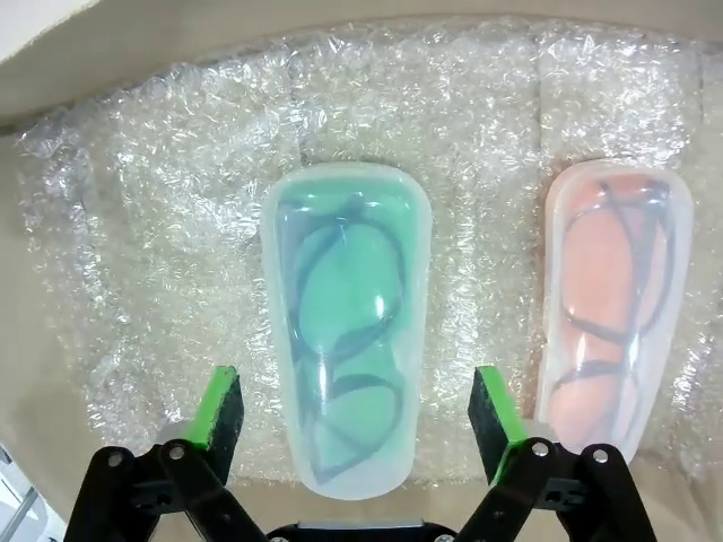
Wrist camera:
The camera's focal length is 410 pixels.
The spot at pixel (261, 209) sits 16.4 centimetres from the camera.
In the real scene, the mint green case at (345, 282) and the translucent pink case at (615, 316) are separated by 11.2 centimetres, point to point.
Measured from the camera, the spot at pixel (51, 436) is 14.4 centimetres away.
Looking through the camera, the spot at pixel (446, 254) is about 16.6 centimetres away.
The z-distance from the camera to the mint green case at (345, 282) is 15.6 centimetres.
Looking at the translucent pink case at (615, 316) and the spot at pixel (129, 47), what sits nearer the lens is the spot at pixel (129, 47).
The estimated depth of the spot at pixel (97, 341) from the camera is 17.8 centimetres.
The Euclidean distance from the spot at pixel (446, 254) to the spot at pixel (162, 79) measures 13.9 centimetres.
